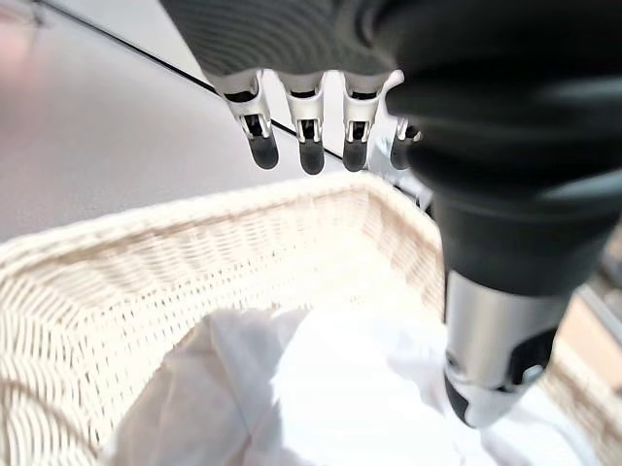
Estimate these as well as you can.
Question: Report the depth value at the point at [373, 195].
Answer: 31.4 cm

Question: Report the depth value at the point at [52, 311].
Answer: 20.2 cm

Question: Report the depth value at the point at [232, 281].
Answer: 25.8 cm

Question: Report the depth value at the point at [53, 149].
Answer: 29.9 cm

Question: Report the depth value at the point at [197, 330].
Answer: 17.2 cm

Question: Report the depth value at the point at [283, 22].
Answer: 6.3 cm

